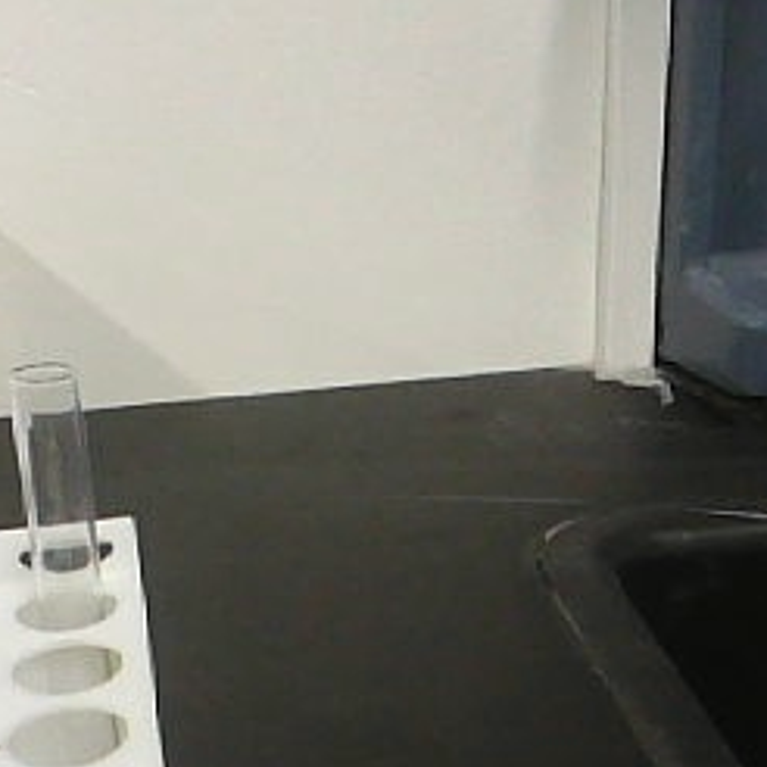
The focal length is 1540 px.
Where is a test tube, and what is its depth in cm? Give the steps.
Location: (51, 444)
Endpoints: (48, 362), (66, 627)
Span in the image = √((66 − 48)² + (627 − 362)²) = 266 px
Actual span ≈ 5.9 cm
Distance from the camera = focal length × actual span ÷ span in the image = 1540 × 5.9 ÷ 266 = 34.2 cm
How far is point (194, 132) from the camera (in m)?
0.712
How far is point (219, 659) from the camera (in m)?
0.525
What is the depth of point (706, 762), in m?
0.448
